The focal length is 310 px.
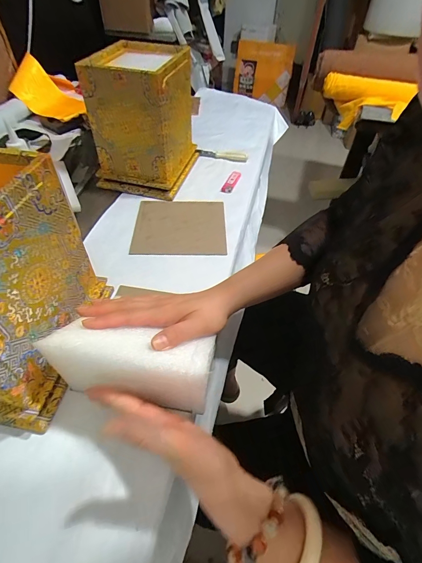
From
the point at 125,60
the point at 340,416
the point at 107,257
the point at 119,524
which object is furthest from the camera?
the point at 125,60

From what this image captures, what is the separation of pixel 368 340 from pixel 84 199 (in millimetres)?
570

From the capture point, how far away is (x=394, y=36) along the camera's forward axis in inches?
71.71

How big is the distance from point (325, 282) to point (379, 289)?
0.237ft

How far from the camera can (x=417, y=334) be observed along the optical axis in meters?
0.203

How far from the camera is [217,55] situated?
1.579m

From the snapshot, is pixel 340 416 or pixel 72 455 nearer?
pixel 340 416

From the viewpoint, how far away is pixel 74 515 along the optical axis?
286 mm

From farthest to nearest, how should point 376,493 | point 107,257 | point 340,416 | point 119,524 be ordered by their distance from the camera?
1. point 107,257
2. point 119,524
3. point 340,416
4. point 376,493

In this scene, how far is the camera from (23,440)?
33.1cm

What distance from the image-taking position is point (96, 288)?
0.434m

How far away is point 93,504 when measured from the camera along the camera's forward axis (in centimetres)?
29.3

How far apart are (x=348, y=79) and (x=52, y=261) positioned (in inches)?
41.77

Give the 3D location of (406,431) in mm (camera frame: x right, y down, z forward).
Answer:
(130, 100, 205)

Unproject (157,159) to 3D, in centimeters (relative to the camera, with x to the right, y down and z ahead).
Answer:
(-10.1, -23.1, 58.2)

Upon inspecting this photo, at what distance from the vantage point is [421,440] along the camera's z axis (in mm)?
195

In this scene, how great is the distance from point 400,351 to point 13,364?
33.0cm

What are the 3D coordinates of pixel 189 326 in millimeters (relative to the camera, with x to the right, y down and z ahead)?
(-23, 48, 329)

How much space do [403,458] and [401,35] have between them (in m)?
2.499

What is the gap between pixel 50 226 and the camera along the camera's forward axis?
1.026 ft

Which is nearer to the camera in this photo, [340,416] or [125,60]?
[340,416]

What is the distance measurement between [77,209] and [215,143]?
1.341ft
